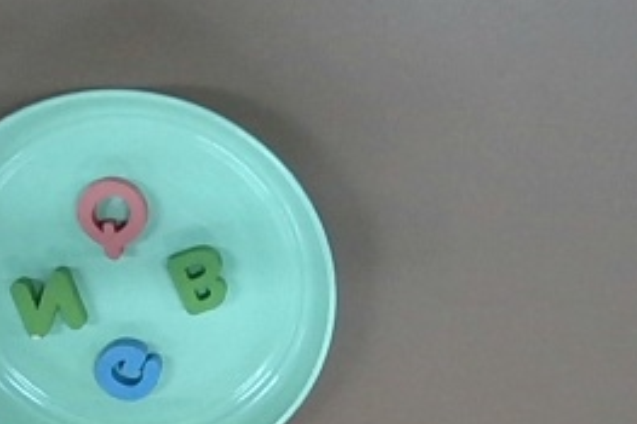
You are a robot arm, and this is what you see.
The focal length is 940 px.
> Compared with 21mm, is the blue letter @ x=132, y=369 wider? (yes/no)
Yes
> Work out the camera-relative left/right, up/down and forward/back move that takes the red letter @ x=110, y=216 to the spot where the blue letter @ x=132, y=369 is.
Right by 7mm, then down by 76mm, then forward by 23mm
